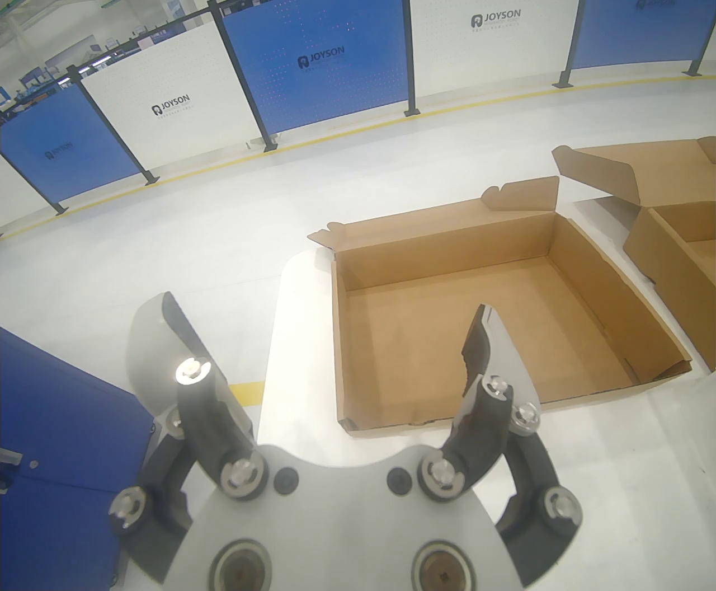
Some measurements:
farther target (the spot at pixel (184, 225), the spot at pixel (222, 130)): The spot at pixel (222, 130)
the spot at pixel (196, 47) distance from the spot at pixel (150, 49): 0.4m
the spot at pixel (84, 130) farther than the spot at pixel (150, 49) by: 0.4m
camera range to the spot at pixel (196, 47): 2.1m
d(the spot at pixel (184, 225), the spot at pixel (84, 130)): 1.8m
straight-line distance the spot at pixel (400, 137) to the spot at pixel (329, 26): 1.0m
